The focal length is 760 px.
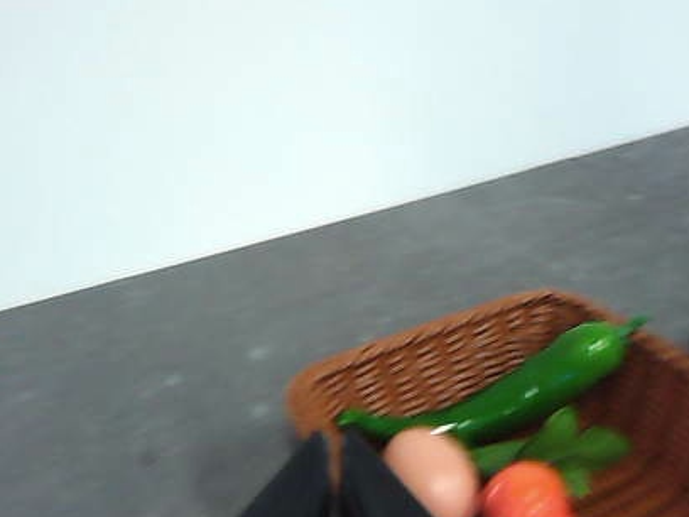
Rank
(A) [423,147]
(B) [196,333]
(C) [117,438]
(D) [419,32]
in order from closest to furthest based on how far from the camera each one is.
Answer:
(C) [117,438] < (B) [196,333] < (D) [419,32] < (A) [423,147]

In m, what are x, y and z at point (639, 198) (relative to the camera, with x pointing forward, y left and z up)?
(0.748, -0.285, 0.058)

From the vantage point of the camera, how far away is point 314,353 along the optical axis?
0.572 metres

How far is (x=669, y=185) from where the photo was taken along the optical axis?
0.767 m

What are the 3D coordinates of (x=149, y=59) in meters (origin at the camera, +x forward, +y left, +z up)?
(0.661, 0.168, 0.171)

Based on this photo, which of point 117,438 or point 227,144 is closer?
point 117,438

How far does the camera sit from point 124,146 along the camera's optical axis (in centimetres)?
68.3

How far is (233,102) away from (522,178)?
12.82 inches

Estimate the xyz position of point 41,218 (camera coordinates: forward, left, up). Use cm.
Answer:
(68.2, 27.0, 3.5)

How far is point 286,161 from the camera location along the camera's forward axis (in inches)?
29.31

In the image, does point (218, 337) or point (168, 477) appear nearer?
point (168, 477)

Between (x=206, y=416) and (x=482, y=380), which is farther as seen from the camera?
(x=206, y=416)

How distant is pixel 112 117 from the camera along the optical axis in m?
0.669

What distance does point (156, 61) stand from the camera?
0.664 m

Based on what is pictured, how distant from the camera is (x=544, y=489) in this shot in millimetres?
346

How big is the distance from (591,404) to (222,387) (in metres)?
0.251

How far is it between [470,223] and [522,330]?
0.916 ft

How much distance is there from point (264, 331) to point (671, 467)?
0.319m

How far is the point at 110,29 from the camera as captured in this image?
0.641 meters

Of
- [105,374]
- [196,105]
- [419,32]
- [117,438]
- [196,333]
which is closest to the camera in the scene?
[117,438]

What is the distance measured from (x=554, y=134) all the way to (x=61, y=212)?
1.706 ft

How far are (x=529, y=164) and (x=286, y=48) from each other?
0.312m

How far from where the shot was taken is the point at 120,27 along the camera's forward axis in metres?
0.644
